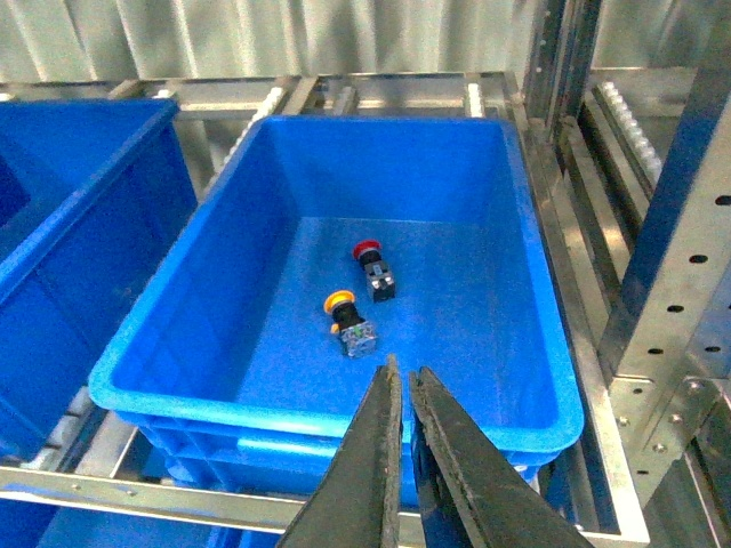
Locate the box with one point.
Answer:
[229, 401]

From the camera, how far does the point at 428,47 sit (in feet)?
3.56

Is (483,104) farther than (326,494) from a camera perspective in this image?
Yes

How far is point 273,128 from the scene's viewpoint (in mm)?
614

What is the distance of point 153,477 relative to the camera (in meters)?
0.41

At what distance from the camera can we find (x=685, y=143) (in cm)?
30.6

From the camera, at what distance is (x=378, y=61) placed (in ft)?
3.64

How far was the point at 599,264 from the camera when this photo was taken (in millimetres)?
672

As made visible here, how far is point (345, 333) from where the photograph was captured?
1.677 ft

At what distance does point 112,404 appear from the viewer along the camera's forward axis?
0.29 m

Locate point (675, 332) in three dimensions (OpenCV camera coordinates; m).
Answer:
(0.264, 0.045, 0.383)

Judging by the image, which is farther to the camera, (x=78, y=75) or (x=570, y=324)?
(x=78, y=75)

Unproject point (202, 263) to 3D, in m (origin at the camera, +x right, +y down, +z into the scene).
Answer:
(-0.156, -0.016, 0.437)

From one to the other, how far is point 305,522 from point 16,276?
45.2cm

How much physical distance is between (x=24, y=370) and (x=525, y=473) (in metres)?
0.45

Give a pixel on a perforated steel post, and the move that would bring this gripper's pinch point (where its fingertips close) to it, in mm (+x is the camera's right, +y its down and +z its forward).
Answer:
(685, 263), offset (235, -35, 241)

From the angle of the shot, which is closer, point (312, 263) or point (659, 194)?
point (659, 194)

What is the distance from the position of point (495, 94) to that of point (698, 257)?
0.83 m

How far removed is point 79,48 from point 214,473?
1.24 metres
